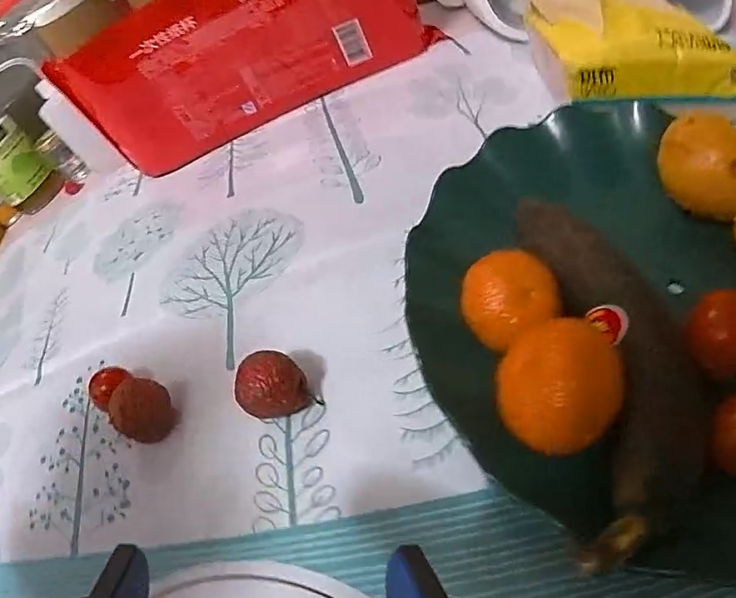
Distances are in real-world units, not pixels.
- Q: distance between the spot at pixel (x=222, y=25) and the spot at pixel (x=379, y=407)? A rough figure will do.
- 30 cm.
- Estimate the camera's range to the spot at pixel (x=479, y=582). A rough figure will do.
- 15 cm.
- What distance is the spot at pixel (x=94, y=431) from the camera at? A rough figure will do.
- 25 cm.
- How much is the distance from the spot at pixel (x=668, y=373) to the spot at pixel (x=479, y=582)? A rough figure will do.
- 10 cm.
